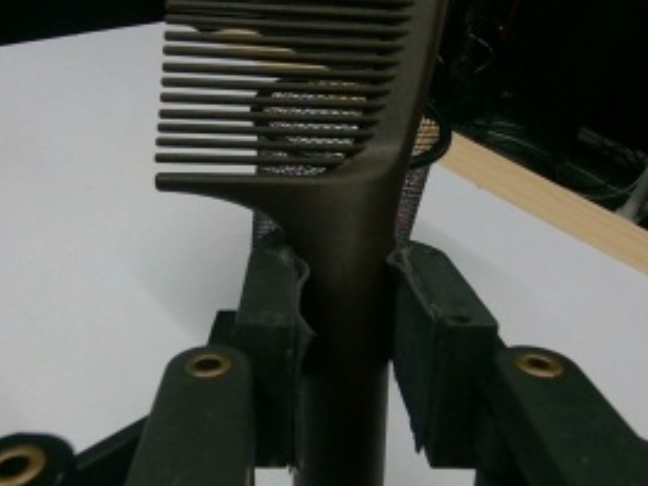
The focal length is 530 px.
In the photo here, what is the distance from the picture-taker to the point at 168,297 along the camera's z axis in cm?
26.9

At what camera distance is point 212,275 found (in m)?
0.286

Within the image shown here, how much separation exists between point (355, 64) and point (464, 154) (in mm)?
409

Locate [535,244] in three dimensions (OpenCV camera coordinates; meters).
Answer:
(0.136, 0.001, 0.347)

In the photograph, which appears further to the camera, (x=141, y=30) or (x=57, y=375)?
(x=141, y=30)

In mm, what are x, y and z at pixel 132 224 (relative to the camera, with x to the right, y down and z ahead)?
(-114, -11, 309)

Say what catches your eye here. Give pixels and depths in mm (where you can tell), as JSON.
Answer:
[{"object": "comb", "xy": [321, 108], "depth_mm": 81}, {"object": "cup", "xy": [418, 164]}]

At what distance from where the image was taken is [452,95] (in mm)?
1861

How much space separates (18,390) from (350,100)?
208mm

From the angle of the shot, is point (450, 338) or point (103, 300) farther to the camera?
point (103, 300)

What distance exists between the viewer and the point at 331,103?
8.1cm

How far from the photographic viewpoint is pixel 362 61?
80 mm

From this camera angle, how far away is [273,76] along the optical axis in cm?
8.2

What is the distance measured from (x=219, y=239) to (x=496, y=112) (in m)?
1.912

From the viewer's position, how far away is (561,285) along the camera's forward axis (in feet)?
1.042

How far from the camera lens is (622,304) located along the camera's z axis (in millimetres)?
311

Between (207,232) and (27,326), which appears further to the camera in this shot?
(207,232)

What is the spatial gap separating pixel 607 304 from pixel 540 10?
1742mm
